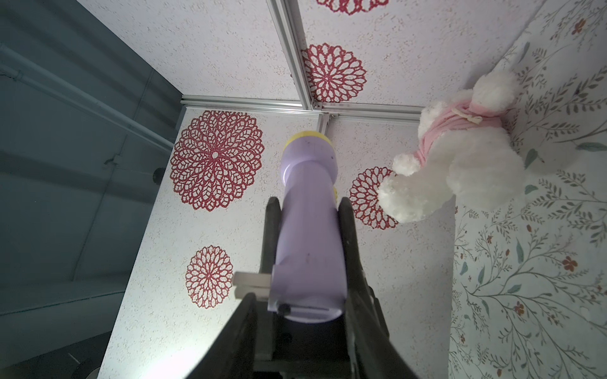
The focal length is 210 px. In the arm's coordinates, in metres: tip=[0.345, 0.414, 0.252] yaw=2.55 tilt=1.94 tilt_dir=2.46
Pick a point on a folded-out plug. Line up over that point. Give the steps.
Folded-out plug: pixel (251, 285)
Going straight down, the gripper lands at: (309, 309)
Gap right in the picture ≈ -0.004 m
Gap up in the picture ≈ -0.006 m (as if seen from straight overhead; perspective puts the point's pixel above the landing spot)
Picture right, in the arm's axes = (cos(yaw), sin(yaw)) = (cos(2.55), sin(2.55)) = (-0.830, 0.558)
Picture up, in the arm's axes = (-sin(yaw), cos(yaw)) = (-0.558, -0.830)
Move = gap right × picture right + gap up × picture up = -0.004 × (-0.830, 0.558) + (-0.006) × (-0.558, -0.830) = (0.007, 0.003) m
Goal = tip + move = (0.345, 0.414) + (0.007, 0.003) = (0.352, 0.417) m
Length of the move = √(0.007² + 0.003²) = 0.008 m
Lined up already (within 0.02 m)? 0.008 < 0.02, so yes
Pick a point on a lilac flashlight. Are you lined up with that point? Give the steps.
Lilac flashlight: pixel (308, 249)
Going straight down, the gripper lands at: (309, 309)
Gap right in the picture ≈ 0.007 m
Gap up in the picture ≈ -0.023 m (as if seen from straight overhead; perspective puts the point's pixel above the landing spot)
Picture right, in the arm's axes = (cos(yaw), sin(yaw)) = (cos(2.55), sin(2.55)) = (-0.830, 0.558)
Picture up, in the arm's axes = (-sin(yaw), cos(yaw)) = (-0.558, -0.830)
Move = gap right × picture right + gap up × picture up = 0.007 × (-0.830, 0.558) + (-0.023) × (-0.558, -0.830) = (0.007, 0.023) m
Goal = tip + move = (0.345, 0.414) + (0.007, 0.023) = (0.352, 0.437) m
Length of the move = √(0.007² + 0.023²) = 0.024 m
Lined up (within 0.02 m)? 0.024 ≥ 0.02, so no
